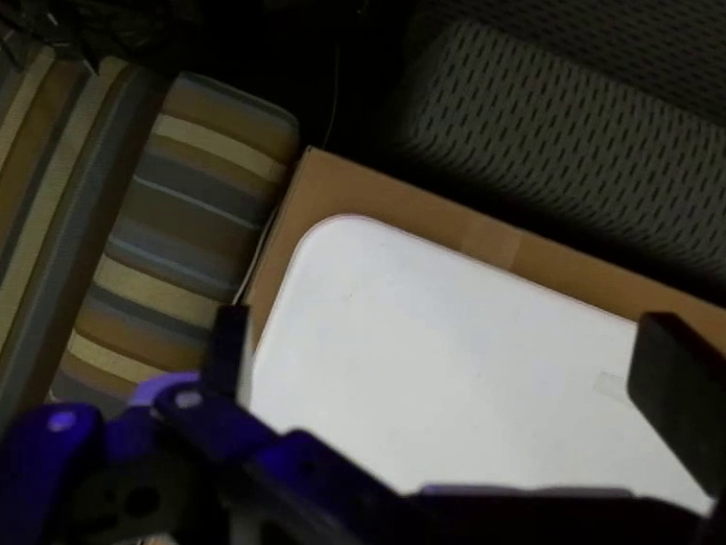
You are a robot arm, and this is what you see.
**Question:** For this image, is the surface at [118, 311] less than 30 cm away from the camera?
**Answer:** no

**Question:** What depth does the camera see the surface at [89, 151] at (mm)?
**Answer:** It's about 789 mm away.

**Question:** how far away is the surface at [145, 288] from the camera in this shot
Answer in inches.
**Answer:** Depth: 23.4 in.

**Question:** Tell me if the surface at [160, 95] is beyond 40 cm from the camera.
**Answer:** yes

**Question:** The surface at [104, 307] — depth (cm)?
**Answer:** It's about 60.5 cm away.

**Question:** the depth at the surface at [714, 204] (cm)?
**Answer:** Estimated at 65.4 cm.

